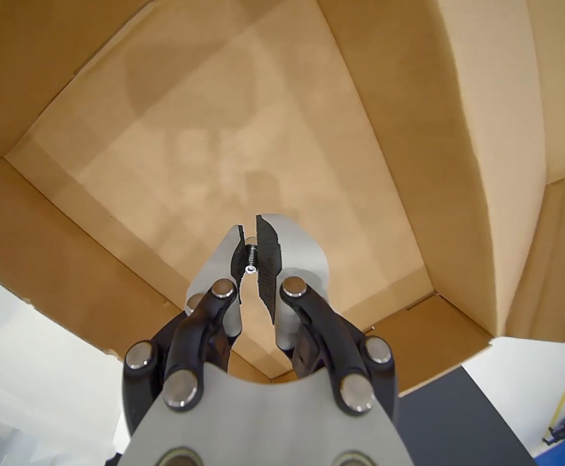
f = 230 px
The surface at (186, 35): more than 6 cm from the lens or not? Yes
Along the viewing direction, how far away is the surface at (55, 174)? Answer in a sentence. I'd say 13.3 cm.
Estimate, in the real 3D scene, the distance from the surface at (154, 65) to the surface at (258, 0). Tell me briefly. Just about 6.6 cm.
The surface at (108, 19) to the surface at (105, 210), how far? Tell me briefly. Looks like 10.8 cm.
